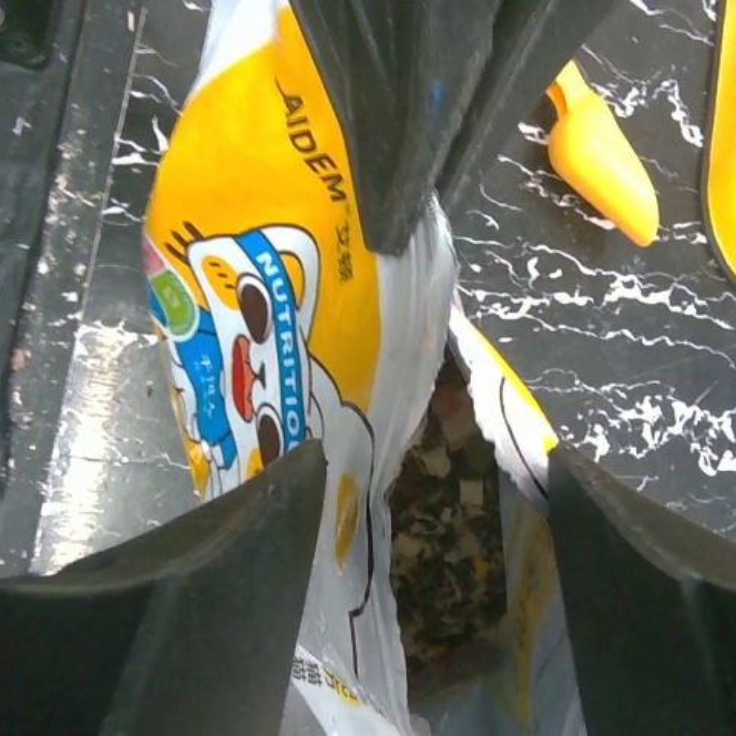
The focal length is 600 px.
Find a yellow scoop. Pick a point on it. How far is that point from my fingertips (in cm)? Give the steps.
Where the fingertips would meet: at (434, 454), depth ≈ 14.9 cm
Yellow scoop: at (591, 154), depth ≈ 43.5 cm
Forward = object depth − fingertip depth = 43.5 − 14.9 = 28.6 cm
Right of the fingertips ≈ 11.1 cm
Down from the fingertips ≈ -18.0 cm
Distance = √(forward² + right² + down²) = √(28.6² + 11.1² + (-18.0)²) = 35.6 cm
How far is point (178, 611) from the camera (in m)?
0.07
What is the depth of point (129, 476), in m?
0.39
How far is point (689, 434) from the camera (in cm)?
51.5
